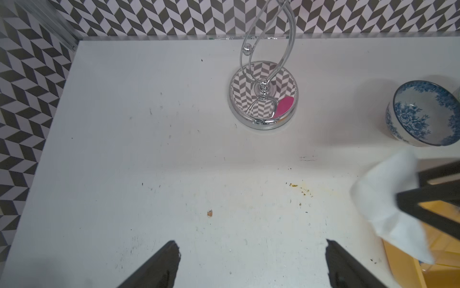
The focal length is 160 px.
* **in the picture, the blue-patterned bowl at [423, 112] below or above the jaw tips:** above
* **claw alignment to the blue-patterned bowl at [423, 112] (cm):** 36 right, 1 up
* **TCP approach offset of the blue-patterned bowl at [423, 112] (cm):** 25
